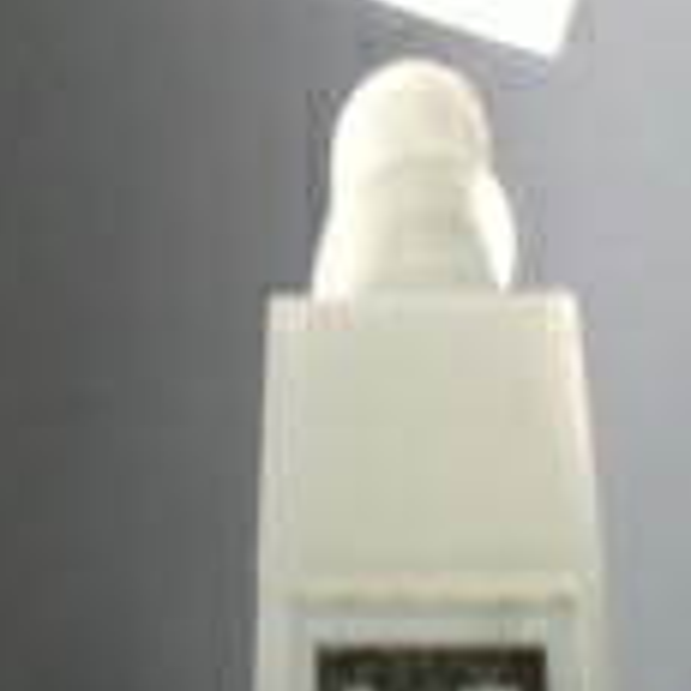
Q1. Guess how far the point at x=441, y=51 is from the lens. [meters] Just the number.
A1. 0.235

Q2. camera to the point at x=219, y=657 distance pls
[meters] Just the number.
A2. 0.336

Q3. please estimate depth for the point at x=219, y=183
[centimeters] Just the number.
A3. 25.1

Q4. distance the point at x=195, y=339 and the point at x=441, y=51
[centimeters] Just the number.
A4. 8.6

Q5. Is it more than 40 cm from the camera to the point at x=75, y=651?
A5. No

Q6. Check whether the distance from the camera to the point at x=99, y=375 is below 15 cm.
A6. No

